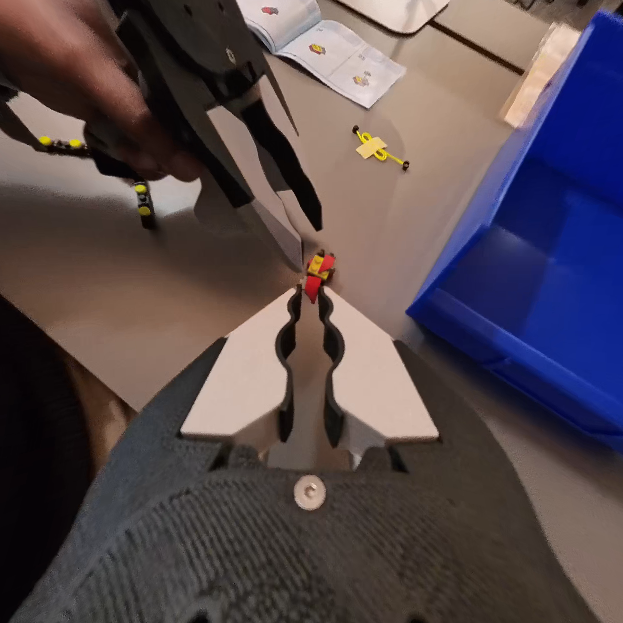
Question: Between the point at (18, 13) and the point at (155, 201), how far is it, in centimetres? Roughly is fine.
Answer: 12

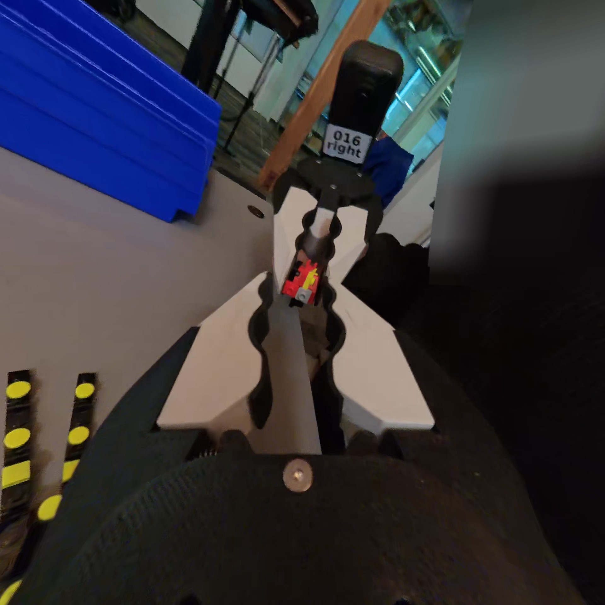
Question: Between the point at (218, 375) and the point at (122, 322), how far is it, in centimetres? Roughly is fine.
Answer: 16

